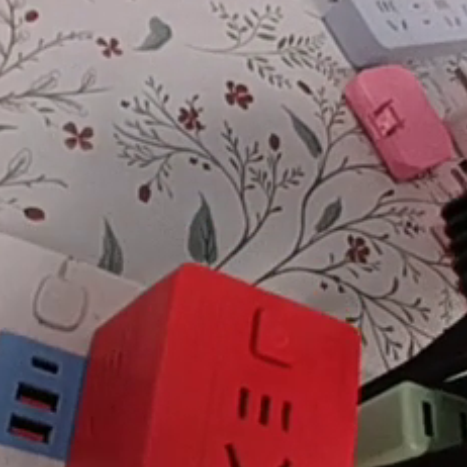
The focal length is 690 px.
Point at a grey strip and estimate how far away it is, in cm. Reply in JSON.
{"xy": [419, 21], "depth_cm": 39.2}
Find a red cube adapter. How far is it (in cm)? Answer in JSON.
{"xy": [213, 399], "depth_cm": 16.1}
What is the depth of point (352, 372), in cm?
18.4
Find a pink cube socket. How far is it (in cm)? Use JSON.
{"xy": [399, 116], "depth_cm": 36.0}
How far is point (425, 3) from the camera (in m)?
0.404
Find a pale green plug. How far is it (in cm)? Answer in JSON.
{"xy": [419, 425], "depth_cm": 21.4}
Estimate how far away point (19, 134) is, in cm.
25.8
